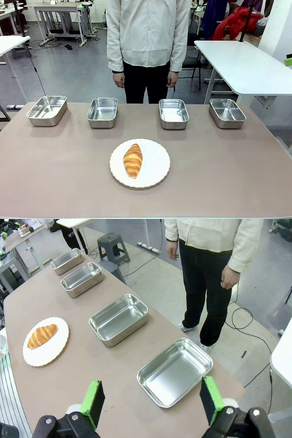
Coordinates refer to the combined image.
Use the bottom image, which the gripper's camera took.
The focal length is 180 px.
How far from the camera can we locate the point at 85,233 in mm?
3457

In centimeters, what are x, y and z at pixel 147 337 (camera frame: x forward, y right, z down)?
(58.0, 0.6, 2.7)

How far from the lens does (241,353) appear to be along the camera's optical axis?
1.414 m

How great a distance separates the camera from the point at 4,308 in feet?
2.714

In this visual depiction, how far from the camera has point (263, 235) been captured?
103.47 inches

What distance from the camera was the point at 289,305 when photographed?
1.615 meters

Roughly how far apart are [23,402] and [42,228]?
6.448ft

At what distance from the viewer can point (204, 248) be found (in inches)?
29.27

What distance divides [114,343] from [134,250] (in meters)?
2.455

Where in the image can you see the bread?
(42, 335)

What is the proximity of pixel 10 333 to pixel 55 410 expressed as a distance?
0.496 m

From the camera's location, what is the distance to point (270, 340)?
1.425 m

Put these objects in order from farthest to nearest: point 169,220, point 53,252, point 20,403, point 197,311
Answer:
1. point 53,252
2. point 197,311
3. point 169,220
4. point 20,403

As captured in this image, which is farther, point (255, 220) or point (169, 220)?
point (169, 220)

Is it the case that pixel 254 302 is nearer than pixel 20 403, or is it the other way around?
pixel 20 403

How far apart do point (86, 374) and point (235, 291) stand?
6.133ft

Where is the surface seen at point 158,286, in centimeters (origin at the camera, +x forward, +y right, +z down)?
(209.0, 14.5, -50.2)

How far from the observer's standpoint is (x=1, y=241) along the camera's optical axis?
2.140m
